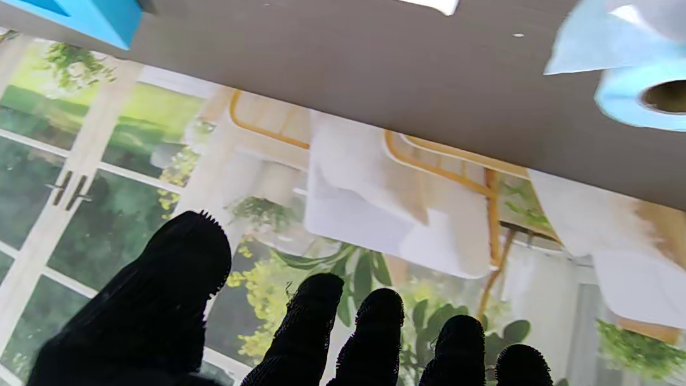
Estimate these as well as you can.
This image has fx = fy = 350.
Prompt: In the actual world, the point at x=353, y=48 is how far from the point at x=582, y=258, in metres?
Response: Around 0.433 metres.

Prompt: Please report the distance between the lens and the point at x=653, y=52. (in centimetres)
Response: Around 19.1 centimetres.

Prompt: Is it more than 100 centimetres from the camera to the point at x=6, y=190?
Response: No.

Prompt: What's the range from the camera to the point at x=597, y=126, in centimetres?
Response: Around 37.0 centimetres.

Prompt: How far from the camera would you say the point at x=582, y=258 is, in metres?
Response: Around 0.495 metres.

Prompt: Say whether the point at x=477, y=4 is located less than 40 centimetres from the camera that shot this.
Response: Yes.

